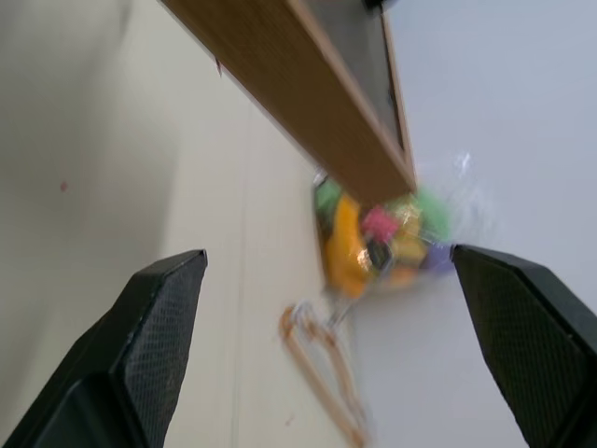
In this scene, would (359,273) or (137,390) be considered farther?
(359,273)

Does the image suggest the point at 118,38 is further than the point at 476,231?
No

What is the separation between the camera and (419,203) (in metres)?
0.589

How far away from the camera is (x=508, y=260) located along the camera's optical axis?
8.1cm

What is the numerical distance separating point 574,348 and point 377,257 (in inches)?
19.07

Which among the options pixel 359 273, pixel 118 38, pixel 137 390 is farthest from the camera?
pixel 359 273

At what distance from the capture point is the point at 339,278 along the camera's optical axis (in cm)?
54.9

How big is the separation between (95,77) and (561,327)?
269 millimetres

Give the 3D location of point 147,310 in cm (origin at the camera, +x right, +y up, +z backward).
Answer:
(-2.6, -1.6, -6.6)

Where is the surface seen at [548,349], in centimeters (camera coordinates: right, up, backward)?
(4.5, -2.2, -6.5)

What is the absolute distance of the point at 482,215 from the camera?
600 millimetres

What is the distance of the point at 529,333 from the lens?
0.070m

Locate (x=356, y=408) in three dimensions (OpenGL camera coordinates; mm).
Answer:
(88, -258, -512)

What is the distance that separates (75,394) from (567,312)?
3.23 inches

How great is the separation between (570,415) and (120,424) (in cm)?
7.5

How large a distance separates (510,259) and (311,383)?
372 mm

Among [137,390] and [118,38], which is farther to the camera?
[118,38]

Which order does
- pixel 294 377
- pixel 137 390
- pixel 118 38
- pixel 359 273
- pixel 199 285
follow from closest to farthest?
1. pixel 137 390
2. pixel 199 285
3. pixel 118 38
4. pixel 294 377
5. pixel 359 273

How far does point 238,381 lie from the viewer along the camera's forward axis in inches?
11.23

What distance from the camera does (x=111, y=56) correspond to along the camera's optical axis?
0.252m

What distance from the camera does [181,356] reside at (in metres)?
0.082

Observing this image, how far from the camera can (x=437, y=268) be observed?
56.9 cm

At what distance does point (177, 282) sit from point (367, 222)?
19.53 inches
